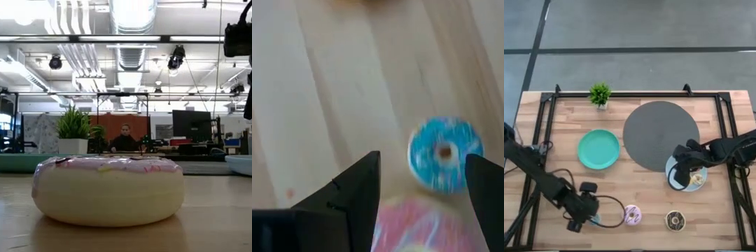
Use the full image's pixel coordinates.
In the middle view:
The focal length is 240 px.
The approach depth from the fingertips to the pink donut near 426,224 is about 1 inch.
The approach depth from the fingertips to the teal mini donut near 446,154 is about 2 inches.
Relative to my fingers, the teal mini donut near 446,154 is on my right.
